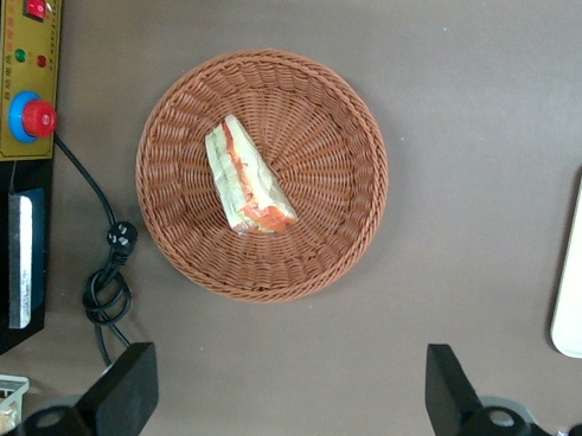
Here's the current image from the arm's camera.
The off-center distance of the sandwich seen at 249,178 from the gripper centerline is 7.0 centimeters left.
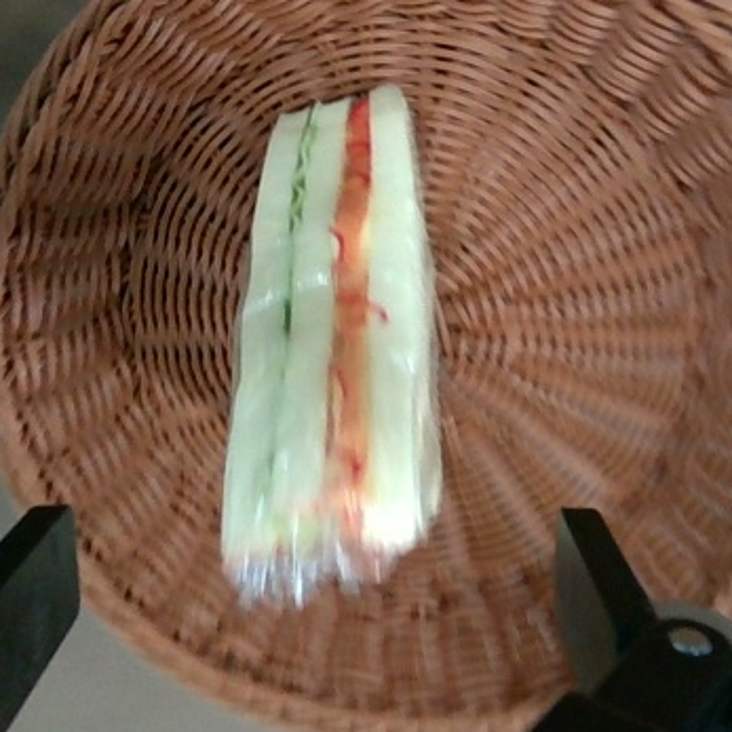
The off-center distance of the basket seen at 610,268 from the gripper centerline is 9.5 centimeters right.
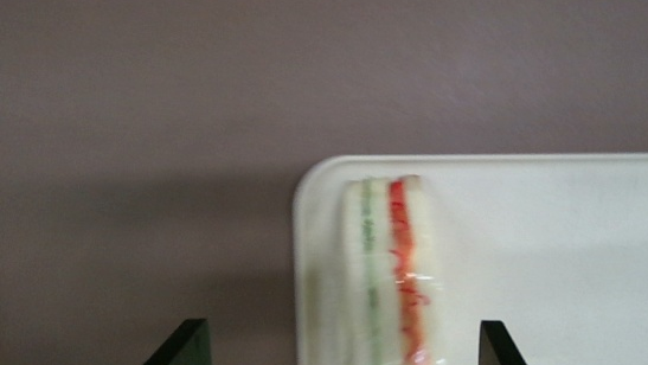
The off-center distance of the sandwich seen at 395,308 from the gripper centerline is 1.9 centimeters right.
